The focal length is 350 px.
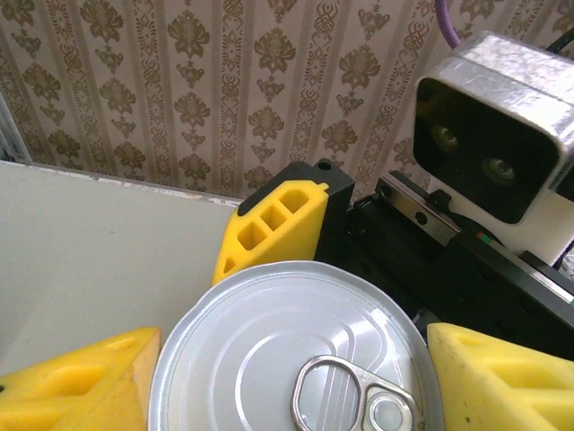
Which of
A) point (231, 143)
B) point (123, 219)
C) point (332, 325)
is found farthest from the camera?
point (231, 143)

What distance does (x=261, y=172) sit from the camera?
742mm

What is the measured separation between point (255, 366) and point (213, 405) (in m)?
0.01

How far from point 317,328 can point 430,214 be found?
0.237 feet

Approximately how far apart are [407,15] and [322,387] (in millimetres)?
566

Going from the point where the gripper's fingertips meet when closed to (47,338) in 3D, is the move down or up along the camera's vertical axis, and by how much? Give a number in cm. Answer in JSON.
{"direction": "down", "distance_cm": 2.0}

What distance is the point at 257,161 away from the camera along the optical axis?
2.366 feet

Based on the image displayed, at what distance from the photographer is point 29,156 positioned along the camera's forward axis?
0.77 m

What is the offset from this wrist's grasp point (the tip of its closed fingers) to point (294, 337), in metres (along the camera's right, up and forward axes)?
(0.000, -0.001, 0.009)

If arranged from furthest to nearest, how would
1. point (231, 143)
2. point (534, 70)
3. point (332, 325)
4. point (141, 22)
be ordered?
point (231, 143)
point (141, 22)
point (332, 325)
point (534, 70)

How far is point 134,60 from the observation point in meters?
0.60

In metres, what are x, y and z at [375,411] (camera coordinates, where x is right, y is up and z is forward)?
(0.022, -0.051, 0.090)

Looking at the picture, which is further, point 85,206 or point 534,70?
point 85,206

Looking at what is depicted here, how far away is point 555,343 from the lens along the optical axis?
110mm

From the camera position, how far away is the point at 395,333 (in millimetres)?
101

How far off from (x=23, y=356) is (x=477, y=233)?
0.19 metres

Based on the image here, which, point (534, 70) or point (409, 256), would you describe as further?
point (409, 256)

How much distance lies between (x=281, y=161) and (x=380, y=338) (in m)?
0.63

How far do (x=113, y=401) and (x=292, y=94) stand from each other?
0.60 m

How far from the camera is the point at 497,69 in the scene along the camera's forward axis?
87mm

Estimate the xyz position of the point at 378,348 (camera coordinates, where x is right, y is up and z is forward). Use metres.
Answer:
(0.025, -0.038, 0.099)

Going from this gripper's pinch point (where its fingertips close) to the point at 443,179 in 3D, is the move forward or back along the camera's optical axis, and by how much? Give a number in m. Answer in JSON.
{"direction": "forward", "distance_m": 0.022}

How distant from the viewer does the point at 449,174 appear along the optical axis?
4.41 inches

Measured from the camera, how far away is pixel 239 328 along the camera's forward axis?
0.10 m

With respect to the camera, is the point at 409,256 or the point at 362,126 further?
the point at 362,126

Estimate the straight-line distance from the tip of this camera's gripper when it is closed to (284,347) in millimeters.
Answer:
8

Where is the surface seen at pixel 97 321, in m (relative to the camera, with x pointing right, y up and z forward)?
(-0.090, -0.049, 0.161)
